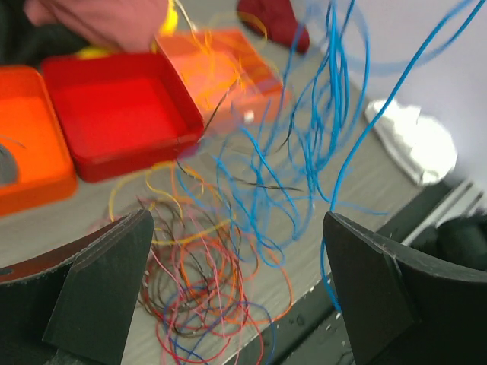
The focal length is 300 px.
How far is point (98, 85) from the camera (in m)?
0.494
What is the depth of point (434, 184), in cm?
64.6
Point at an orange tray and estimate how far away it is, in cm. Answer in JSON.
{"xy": [46, 182], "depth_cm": 34.3}
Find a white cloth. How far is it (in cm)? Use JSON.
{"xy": [420, 144], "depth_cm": 60.8}
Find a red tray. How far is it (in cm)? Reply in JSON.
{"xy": [129, 115], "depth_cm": 48.3}
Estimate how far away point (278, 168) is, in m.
0.527
